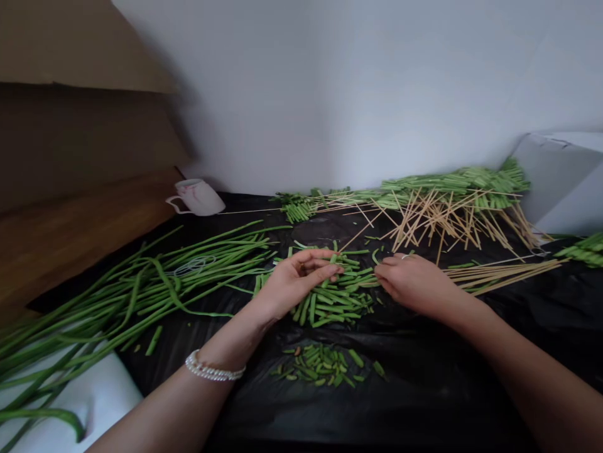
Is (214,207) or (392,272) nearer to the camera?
(392,272)

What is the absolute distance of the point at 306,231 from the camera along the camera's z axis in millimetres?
494

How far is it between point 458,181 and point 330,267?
396mm

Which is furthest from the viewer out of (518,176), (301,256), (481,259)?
(518,176)

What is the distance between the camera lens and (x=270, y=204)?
642 millimetres

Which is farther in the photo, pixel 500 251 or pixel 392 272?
pixel 500 251

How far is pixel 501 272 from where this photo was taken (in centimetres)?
27.1

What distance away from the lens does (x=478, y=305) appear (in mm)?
171

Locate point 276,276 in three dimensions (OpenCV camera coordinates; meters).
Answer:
(-0.029, 0.083, 0.256)

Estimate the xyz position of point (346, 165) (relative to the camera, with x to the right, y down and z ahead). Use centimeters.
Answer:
(14.0, -24.8, 59.4)

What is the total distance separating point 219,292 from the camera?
37.5 cm

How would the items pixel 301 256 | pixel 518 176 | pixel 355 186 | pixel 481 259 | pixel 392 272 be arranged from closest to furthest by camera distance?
1. pixel 392 272
2. pixel 301 256
3. pixel 481 259
4. pixel 518 176
5. pixel 355 186

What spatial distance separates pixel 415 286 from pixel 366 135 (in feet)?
1.855

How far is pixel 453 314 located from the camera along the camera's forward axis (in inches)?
6.70

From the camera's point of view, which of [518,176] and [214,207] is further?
[214,207]

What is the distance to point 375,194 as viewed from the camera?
523 millimetres

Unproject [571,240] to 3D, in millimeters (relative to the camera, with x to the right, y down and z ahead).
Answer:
(528, 36, 286)

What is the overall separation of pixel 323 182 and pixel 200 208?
1.206ft

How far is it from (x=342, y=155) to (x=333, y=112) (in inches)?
5.71

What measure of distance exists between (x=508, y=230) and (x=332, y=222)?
40.6cm

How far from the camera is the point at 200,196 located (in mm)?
599

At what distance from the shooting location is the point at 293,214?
0.549m

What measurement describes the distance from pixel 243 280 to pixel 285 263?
0.164 m
